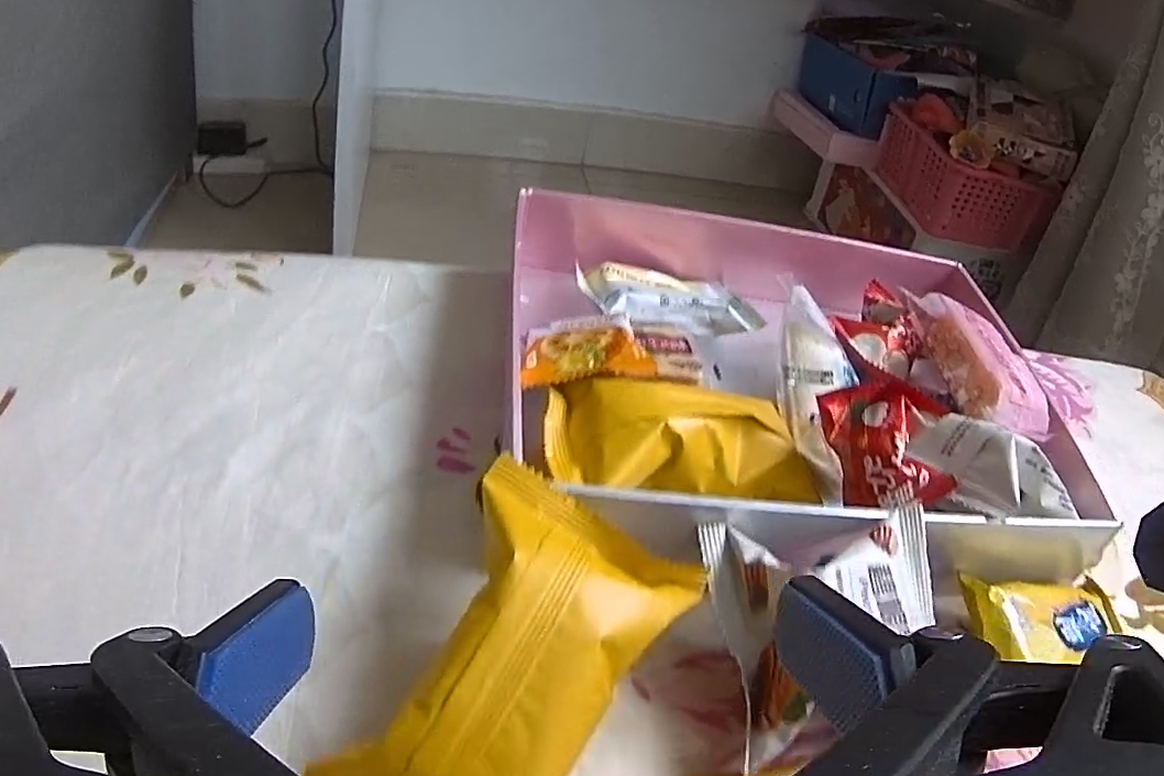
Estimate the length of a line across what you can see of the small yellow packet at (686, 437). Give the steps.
Actual size ≈ 9.3 cm
Edges: (543, 426), (796, 447)
Size in the image = √((796 − 543)² + (447 − 426)²) = 254 px
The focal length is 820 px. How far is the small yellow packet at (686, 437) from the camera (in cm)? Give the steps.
Depth = focal length × actual size ÷ size in the image = 820 × 9.3 ÷ 254 = 30.0 cm
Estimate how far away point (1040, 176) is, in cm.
84.8
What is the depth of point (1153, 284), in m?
0.783
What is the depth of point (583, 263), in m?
0.414
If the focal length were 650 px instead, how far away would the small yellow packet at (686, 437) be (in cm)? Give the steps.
Depth = focal length × actual size ÷ size in the image = 650 × 9.3 ÷ 254 = 23.8 cm
